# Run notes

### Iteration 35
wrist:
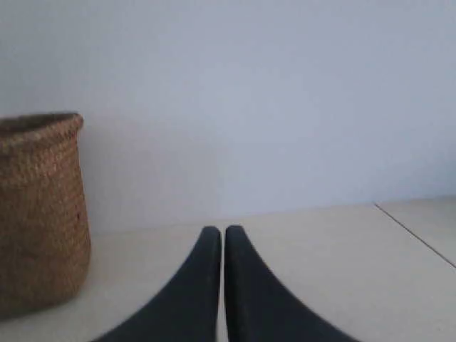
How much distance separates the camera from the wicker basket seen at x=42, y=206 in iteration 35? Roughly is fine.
approximately 45 cm


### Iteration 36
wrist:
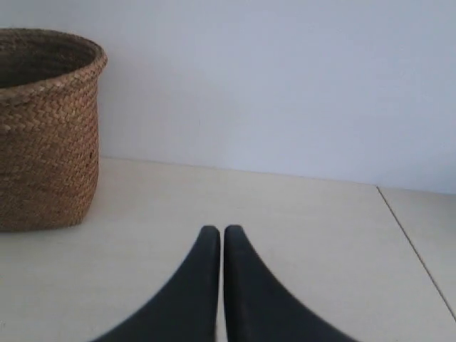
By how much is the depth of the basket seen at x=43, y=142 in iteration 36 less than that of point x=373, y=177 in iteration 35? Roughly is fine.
27 cm

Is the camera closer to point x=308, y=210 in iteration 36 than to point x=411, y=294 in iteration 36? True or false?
false

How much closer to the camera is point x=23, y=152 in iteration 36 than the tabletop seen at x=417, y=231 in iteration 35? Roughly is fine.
18 cm

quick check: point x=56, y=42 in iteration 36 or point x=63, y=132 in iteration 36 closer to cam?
point x=63, y=132 in iteration 36

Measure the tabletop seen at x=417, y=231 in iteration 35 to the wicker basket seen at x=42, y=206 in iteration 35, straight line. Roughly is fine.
approximately 58 cm

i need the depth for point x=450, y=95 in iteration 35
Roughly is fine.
approximately 66 cm

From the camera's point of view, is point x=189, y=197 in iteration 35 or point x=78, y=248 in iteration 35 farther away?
point x=189, y=197 in iteration 35

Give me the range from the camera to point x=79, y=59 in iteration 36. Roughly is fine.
approximately 54 cm

